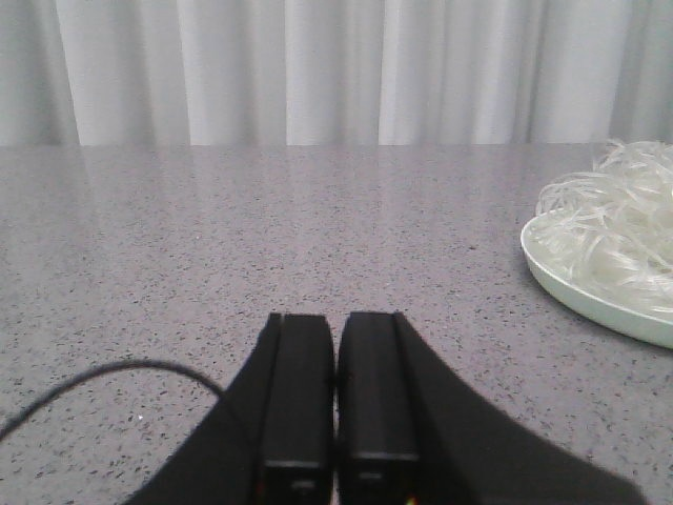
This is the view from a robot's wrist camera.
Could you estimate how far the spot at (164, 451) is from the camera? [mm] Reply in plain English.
Along the camera's viewing axis, the spot at (164, 451) is 207mm out.
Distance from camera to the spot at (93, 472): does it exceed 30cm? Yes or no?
no
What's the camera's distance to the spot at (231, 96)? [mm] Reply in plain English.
In camera coordinates, the spot at (231, 96) has a depth of 702mm.
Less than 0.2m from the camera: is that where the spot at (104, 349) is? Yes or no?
no
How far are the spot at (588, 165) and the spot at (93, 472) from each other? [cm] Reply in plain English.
From the spot at (588, 165) to the spot at (93, 472) it is 56.6cm.
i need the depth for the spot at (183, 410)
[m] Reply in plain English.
The spot at (183, 410) is at a depth of 0.229m.
